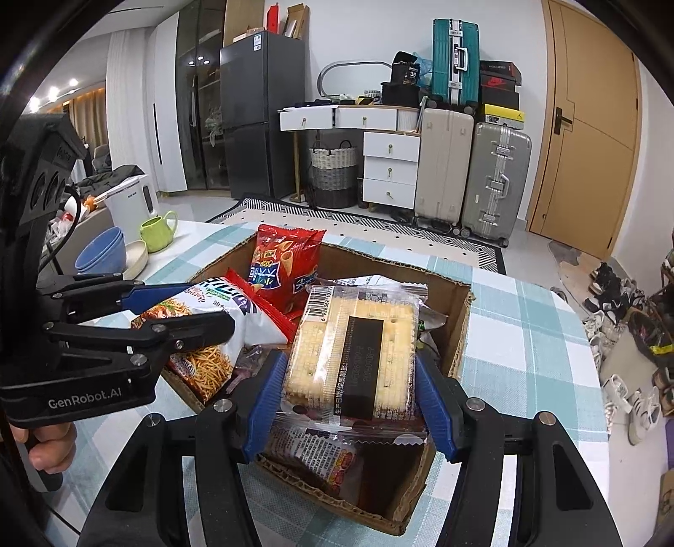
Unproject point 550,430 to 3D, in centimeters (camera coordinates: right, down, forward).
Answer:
(6.3, 4.3, 5.3)

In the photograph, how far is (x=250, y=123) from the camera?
2.022 metres

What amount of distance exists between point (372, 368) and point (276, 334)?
0.088 metres

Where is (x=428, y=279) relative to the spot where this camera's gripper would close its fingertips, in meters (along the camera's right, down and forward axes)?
(0.063, -0.046, 0.075)

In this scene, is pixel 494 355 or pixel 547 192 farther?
pixel 547 192

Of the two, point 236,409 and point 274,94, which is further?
point 274,94

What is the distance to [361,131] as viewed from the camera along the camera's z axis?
6.640ft

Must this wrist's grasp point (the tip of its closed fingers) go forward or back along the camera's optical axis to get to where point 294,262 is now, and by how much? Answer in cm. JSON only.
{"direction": "forward", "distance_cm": 8.8}

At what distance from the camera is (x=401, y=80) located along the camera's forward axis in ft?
4.703

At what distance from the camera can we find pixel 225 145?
2.305m

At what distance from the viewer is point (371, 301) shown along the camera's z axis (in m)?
0.139

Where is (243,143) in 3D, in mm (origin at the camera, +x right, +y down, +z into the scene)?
(-1092, -1528, 2193)

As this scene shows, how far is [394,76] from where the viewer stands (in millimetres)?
1447

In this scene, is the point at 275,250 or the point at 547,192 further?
the point at 547,192

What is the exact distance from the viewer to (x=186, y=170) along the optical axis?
2877 mm

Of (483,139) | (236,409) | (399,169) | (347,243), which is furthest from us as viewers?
(399,169)

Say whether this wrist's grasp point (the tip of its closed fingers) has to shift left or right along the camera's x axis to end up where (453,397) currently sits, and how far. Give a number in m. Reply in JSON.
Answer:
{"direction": "right", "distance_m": 0.035}

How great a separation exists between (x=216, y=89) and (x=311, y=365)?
3454 mm

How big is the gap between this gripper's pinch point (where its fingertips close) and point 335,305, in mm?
31

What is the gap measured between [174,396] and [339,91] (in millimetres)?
2734

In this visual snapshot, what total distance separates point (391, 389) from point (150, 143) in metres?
4.470

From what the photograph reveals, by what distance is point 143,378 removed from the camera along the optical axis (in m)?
0.079

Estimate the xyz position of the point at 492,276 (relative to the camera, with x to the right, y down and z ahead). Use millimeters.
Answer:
(264, -27, 424)

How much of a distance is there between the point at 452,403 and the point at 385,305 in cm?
6.9

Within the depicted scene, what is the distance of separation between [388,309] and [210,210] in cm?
290.1

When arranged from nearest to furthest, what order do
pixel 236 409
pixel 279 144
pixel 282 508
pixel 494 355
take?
pixel 236 409
pixel 282 508
pixel 494 355
pixel 279 144

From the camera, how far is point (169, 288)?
0.152 metres
